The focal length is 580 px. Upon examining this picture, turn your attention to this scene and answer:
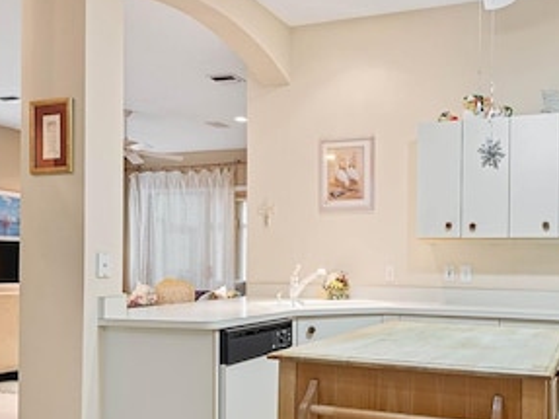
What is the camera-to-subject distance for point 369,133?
416cm

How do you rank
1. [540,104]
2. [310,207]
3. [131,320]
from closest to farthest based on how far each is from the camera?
[131,320] → [540,104] → [310,207]

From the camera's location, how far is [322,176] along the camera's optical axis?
14.2 ft

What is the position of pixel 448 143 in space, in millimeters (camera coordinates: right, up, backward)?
(1072, 416, -3551)

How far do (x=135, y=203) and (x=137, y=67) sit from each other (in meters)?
4.18

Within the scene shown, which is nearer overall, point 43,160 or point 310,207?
point 43,160

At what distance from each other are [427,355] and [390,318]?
1.86m

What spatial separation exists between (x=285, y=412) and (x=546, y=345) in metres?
0.85

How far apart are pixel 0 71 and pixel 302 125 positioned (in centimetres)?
318

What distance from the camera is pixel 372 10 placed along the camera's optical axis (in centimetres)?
411

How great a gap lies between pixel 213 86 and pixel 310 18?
1979 millimetres

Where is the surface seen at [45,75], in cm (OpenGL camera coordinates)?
(-104, 61, -306)

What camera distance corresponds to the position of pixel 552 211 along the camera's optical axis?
10.5 ft

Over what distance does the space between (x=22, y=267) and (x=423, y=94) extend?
2.62 m

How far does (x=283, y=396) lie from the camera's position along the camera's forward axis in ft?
5.40

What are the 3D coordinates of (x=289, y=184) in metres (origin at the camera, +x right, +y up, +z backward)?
(0.10, 0.18, -4.46)

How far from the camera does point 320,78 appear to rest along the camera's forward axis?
439 centimetres

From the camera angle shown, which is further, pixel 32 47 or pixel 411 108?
pixel 411 108

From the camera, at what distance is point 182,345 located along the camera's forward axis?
9.12 ft

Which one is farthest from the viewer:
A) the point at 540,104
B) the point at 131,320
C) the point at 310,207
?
the point at 310,207

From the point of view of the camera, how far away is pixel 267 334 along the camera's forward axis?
302 centimetres

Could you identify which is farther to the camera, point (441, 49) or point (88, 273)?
point (441, 49)

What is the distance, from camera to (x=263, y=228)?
453 cm
